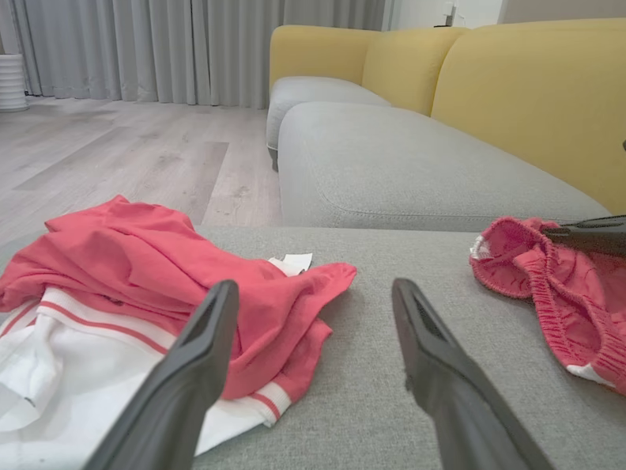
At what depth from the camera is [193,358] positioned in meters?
0.075

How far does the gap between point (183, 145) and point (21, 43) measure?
2.200m

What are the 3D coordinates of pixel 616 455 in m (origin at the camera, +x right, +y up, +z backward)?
(0.155, -0.112, -0.182)

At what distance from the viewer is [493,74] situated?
47.03 inches

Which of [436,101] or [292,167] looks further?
[436,101]

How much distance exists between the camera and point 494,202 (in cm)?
64.2

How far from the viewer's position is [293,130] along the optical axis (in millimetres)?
1197

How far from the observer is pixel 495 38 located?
123.3 cm

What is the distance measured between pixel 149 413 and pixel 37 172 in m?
1.948

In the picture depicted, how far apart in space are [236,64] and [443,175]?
3201 millimetres

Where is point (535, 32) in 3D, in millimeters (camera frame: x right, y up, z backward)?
(602, 547, -1058)

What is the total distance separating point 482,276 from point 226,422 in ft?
0.735

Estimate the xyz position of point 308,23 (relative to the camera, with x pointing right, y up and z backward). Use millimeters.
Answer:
(-35, 1790, -3378)

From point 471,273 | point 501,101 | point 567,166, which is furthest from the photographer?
point 501,101

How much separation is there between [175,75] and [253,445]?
3.755m

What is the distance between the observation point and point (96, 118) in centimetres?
266.3

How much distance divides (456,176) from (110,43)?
3.540 meters

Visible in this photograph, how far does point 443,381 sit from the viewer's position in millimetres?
74

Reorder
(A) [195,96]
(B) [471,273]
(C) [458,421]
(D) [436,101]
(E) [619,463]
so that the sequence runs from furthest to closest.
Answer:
(A) [195,96] > (D) [436,101] > (B) [471,273] > (E) [619,463] > (C) [458,421]

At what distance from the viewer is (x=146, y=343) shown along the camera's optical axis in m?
0.217

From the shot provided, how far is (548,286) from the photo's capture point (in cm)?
26.7

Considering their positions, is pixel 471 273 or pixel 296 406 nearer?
pixel 296 406

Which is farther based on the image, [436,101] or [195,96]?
[195,96]
